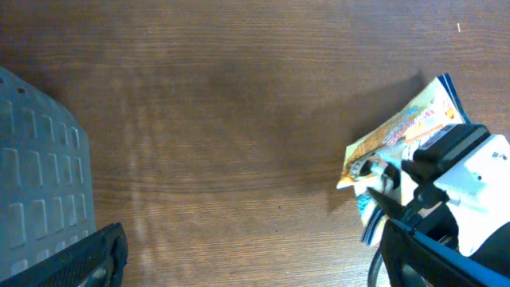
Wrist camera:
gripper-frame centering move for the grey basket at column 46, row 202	left by 17.4 centimetres / down by 6.6 centimetres
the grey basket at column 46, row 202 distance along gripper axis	9.9 centimetres
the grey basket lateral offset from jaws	left by 17.4 centimetres
